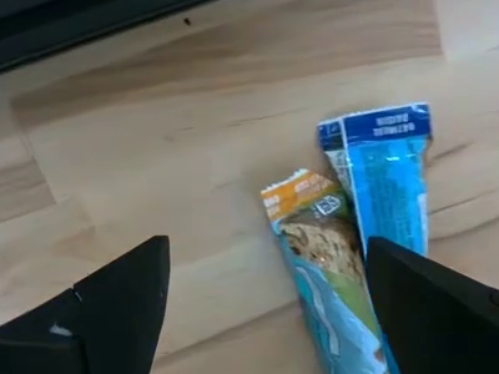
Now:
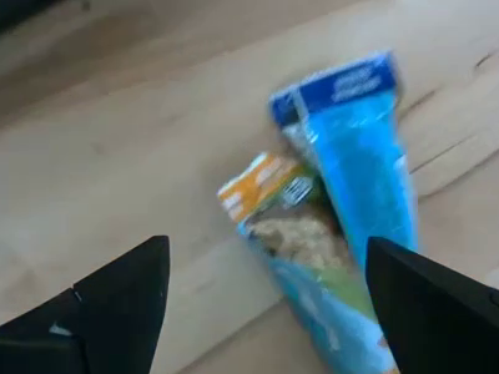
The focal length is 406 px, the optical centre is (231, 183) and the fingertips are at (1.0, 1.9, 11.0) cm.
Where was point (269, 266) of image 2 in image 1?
[292, 264]
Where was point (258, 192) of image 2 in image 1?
[295, 199]
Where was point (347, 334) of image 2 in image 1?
[347, 340]
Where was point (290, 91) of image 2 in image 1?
[337, 121]
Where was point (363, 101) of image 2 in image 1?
[399, 140]
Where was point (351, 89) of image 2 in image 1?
[390, 127]
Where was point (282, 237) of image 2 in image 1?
[307, 240]
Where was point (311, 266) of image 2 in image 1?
[327, 270]
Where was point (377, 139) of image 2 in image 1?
[405, 174]
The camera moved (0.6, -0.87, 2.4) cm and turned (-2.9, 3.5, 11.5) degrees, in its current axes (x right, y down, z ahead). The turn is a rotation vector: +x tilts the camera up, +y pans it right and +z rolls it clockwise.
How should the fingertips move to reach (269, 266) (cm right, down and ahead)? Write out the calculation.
In image 1: (292, 264)
Lens distortion: small
Without the rotation = (292, 264) rotated by (2.9, -3.5, -11.5) degrees = (279, 231)
Disparity in y = 231 - 266 = -35 px
Pixels from centre = 231 - 183 = 48 px
Depth = (focal length × move down - pixels from centre × move ahead) / disparity = (406 × (-0.87) - 48 × 2.4) / (-35) = (-353.22 - 115.2) / (-35) = -468.42 / (-35) = 13.4 cm
Right of the camera = (x - centre x) × depth / focal length = (269 - 231) × 13.4 / 406 = 1.3 cm
Down from the camera = (y - centre y) × depth / focal length = (266 - 183) × 13.4 / 406 = 2.7 cm
Offset = (right, down, depth) - fingertips = (1.3, 2.7, 13.4) - (1.0, 1.9, 11.0) = (0.3, 0.8, 2.4) cm
Between the fingers? no
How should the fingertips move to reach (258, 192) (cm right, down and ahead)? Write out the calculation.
In image 1: (295, 199)
Lens distortion: small
Without the rotation = (295, 199) rotated by (2.9, -3.5, -11.5) degrees = (270, 168)
Disparity in y = 168 - 192 = -24 px
Pixels from centre = 168 - 183 = -15 px
Depth = (focal length × move down - pixels from centre × move ahead) / disparity = (406 × (-0.87) - (-15) × 2.4) / (-24) = (-353.22 - (-36)) / (-24) = -317.22 / (-24) = 13.2 cm
Right of the camera = (x - centre x) × depth / focal length = (258 - 231) × 13.2 / 406 = 0.9 cm
Down from the camera = (y - centre y) × depth / focal length = (192 - 183) × 13.2 / 406 = 0.3 cm
Offset = (right, down, depth) - fingertips = (0.9, 0.3, 13.2) - (1.0, 1.9, 11.0) = (-0.1, -1.6, 2.2) cm
Between the fingers? no
